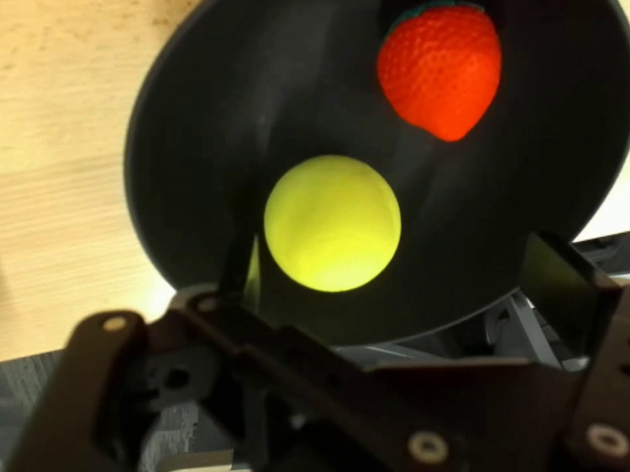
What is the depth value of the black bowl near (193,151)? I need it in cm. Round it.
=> Maybe 19 cm.
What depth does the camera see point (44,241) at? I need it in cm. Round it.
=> About 24 cm.
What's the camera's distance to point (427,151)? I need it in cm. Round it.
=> 23 cm from the camera.
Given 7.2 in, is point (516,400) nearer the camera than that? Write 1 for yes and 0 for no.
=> 1
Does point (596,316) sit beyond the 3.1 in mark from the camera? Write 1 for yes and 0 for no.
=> 1
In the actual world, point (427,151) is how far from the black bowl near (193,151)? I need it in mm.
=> Close to 107 mm.
